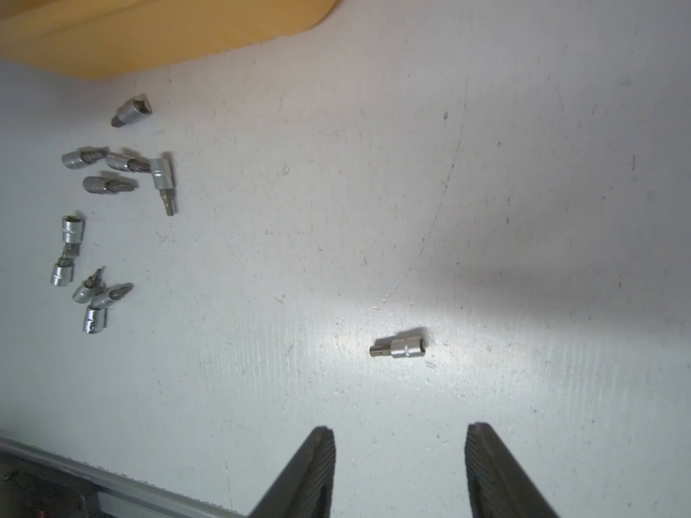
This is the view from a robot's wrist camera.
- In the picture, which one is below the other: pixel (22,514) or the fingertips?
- In the picture, pixel (22,514) is below the fingertips.
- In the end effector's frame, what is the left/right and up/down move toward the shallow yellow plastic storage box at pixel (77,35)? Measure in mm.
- You'd move 146mm left and 117mm up.
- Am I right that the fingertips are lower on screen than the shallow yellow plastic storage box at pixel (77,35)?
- Yes.
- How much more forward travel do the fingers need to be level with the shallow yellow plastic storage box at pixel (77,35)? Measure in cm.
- About 10.7cm.
